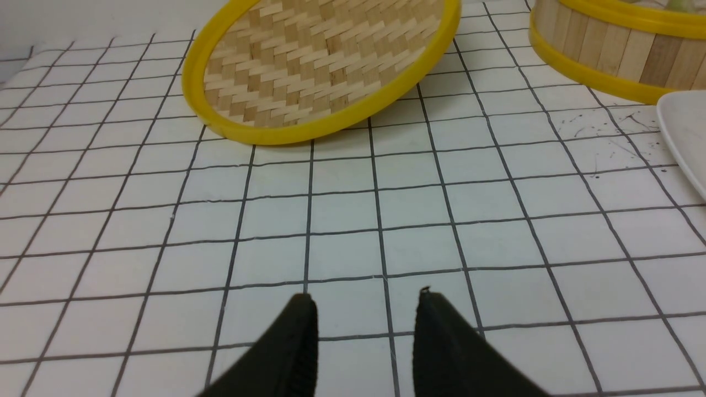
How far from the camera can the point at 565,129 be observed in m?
0.40

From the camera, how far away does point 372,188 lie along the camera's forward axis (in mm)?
361

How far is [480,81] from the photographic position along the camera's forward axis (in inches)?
17.99

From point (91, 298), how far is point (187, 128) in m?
0.18

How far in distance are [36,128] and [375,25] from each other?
1.056 feet

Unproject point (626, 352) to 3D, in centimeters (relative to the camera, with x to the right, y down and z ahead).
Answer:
(13.9, 7.5, 25.6)

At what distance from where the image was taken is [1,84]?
0.52 meters

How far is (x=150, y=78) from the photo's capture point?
19.90 inches

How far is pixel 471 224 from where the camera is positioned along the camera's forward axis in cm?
32.8

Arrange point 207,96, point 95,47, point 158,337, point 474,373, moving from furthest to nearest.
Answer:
point 95,47, point 207,96, point 158,337, point 474,373

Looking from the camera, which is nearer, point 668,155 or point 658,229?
point 658,229

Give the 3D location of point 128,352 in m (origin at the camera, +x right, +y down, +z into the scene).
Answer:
(-0.125, 0.081, 0.276)

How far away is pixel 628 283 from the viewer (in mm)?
287

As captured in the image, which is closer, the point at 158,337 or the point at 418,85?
the point at 158,337

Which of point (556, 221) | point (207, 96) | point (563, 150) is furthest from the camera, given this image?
point (207, 96)

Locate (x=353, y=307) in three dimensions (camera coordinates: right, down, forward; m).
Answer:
(-0.001, 0.059, 0.287)

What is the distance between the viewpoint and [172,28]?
1.921 ft

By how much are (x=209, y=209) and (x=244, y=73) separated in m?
0.18

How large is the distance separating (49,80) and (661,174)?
56.5 centimetres

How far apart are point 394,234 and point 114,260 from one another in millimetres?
184

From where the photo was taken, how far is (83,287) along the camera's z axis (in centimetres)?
31.3

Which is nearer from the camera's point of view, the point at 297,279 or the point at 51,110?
the point at 297,279

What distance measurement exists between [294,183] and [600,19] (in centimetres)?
27.6
